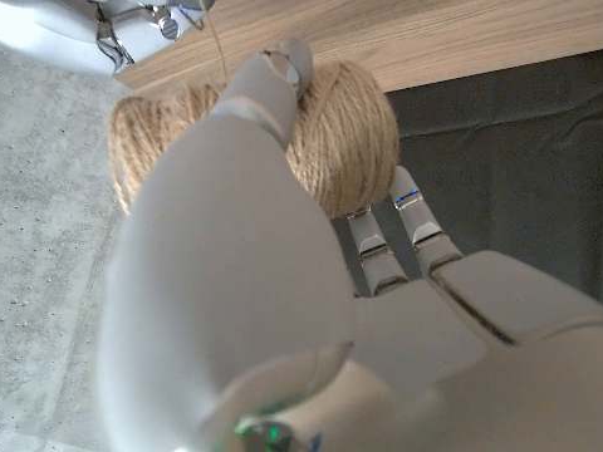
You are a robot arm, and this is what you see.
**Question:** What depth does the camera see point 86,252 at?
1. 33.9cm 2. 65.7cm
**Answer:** 2

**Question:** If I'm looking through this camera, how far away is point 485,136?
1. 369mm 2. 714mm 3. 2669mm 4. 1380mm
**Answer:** 1

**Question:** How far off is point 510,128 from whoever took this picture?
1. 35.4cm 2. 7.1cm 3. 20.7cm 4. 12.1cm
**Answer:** 1

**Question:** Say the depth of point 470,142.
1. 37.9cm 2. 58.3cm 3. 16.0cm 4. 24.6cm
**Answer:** 1

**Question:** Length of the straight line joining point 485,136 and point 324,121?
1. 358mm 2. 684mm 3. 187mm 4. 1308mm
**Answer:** 1

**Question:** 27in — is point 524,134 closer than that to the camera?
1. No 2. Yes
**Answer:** 2

